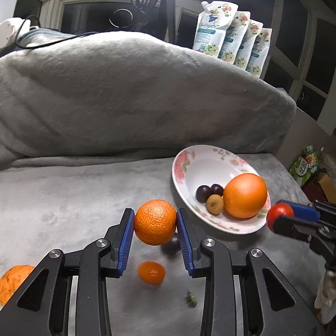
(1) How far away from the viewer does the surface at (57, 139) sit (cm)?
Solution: 19.2 cm
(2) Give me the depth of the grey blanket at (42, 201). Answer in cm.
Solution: 16.3 cm
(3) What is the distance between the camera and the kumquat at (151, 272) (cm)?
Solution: 13.0 cm
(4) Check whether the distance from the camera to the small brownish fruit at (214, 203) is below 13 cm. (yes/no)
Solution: No
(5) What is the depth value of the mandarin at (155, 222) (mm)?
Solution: 106 mm
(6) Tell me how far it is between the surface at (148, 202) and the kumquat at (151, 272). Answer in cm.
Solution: 7.5 cm
